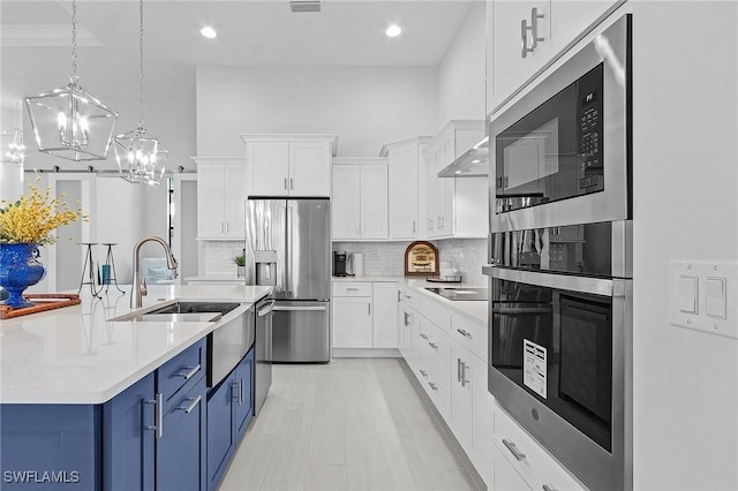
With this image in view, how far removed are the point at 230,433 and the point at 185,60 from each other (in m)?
4.73

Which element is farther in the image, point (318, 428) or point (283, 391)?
point (283, 391)

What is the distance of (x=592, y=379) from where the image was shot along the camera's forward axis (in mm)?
1047

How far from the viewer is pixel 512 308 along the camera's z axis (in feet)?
4.86

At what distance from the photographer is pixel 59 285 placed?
736cm

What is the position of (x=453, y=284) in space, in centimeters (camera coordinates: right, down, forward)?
(81, 37, 469)

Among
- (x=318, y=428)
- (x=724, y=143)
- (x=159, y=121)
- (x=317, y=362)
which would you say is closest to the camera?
(x=724, y=143)

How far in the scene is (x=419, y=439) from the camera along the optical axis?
10.3ft

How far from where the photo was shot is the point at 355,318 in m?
5.38

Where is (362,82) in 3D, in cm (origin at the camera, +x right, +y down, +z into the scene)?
(-8, -202, 605)

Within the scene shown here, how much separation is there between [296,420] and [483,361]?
1.78 metres

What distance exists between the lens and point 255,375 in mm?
3363

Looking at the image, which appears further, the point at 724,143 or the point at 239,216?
the point at 239,216

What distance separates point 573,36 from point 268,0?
3.98 meters

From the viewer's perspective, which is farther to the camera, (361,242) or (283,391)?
(361,242)

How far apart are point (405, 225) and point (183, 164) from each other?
137 inches

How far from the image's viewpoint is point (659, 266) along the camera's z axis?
86cm

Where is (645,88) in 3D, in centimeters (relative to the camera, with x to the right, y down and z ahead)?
(50, -29, 89)

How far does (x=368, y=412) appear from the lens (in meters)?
3.68

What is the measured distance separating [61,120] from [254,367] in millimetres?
1863

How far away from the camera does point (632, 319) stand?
0.94 metres

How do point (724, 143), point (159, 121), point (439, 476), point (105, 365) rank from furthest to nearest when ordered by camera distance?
point (159, 121) > point (439, 476) > point (105, 365) > point (724, 143)

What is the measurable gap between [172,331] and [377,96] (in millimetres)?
4804
